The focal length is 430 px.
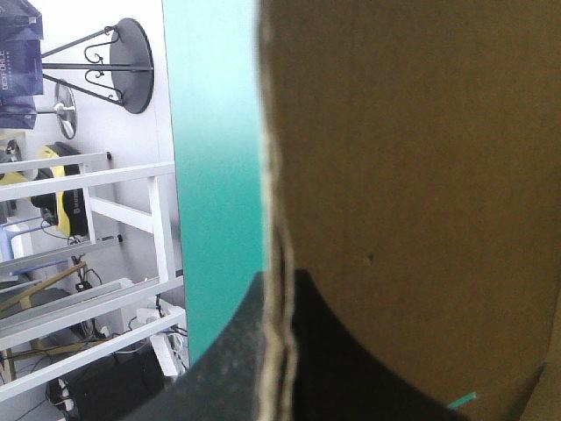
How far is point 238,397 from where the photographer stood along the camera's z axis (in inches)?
2.49

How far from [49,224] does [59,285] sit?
1.355 ft

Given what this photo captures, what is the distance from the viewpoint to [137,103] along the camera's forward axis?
216.3 centimetres

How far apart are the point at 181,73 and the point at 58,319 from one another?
1.52 m

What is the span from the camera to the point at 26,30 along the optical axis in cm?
209.6

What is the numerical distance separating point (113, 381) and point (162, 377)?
8.42 inches

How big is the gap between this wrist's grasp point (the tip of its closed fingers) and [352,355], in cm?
4.6

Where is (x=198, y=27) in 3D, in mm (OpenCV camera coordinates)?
(-79, -164, 443)

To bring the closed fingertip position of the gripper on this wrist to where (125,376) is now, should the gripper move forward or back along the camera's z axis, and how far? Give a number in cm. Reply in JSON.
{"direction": "forward", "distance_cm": 168.5}

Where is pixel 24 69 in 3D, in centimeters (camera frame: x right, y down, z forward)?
(-116.8, -55.2, 202.7)

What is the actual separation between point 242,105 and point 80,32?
252.2 centimetres

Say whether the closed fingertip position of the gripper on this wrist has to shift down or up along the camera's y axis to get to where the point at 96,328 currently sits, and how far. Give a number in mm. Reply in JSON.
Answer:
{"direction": "down", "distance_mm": 735}

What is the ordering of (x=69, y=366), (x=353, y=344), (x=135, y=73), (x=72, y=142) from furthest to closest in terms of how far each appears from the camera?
(x=72, y=142) > (x=135, y=73) > (x=69, y=366) > (x=353, y=344)

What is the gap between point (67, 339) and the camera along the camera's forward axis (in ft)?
7.63

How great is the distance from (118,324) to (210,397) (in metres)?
2.36

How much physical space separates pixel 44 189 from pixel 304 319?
171.1 cm

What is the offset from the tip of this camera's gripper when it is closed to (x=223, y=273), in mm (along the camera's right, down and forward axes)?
(-62, 66, 380)

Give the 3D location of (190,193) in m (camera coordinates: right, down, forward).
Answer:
(-0.103, 0.005, 0.519)

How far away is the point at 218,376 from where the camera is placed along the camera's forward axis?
0.07 m

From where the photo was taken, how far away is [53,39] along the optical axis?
2816 mm

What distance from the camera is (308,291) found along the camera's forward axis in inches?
3.98

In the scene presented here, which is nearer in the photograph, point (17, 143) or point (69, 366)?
point (69, 366)

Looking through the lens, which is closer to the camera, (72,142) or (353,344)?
(353,344)

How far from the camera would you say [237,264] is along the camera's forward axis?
1.561ft

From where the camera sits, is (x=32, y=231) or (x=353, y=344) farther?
(x=32, y=231)

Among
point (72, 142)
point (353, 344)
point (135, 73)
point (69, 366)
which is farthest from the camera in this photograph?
point (72, 142)

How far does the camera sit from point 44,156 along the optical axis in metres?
3.02
